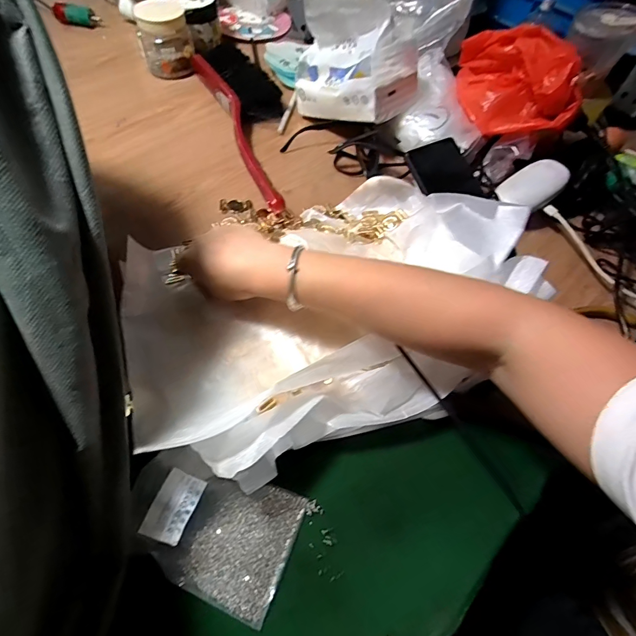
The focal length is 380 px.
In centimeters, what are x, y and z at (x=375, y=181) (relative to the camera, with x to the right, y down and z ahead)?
(7.1, -16.9, 47.6)

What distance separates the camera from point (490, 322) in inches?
10.19

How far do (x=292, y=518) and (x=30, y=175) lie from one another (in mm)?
300

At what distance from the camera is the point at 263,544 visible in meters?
0.304

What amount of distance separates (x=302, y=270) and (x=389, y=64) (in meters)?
0.348

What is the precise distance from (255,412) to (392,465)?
135mm

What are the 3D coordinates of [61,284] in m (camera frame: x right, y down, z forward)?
(-0.144, -0.019, 0.213)

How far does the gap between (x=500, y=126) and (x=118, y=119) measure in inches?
21.93

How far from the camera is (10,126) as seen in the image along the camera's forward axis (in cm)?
20.6

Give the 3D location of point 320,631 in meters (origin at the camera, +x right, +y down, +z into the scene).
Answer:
(0.001, 0.230, 0.284)

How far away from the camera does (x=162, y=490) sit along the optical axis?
29.6 cm

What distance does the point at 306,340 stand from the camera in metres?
0.367

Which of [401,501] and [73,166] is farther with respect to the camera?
[401,501]

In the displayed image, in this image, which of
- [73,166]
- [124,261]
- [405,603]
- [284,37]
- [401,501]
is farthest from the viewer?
[284,37]

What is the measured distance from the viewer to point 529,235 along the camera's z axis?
1.678 ft

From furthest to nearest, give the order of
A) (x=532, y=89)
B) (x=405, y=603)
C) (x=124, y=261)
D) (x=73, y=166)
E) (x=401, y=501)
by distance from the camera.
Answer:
(x=532, y=89), (x=124, y=261), (x=401, y=501), (x=405, y=603), (x=73, y=166)

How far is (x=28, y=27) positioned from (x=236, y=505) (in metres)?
0.348

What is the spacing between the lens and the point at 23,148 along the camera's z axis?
0.208 meters

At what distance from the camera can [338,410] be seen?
33.8 centimetres

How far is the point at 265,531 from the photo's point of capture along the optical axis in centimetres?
30.8

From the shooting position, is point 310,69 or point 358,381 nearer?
point 358,381

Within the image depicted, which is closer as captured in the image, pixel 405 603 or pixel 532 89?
pixel 405 603

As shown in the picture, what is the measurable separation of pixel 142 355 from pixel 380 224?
0.981 ft
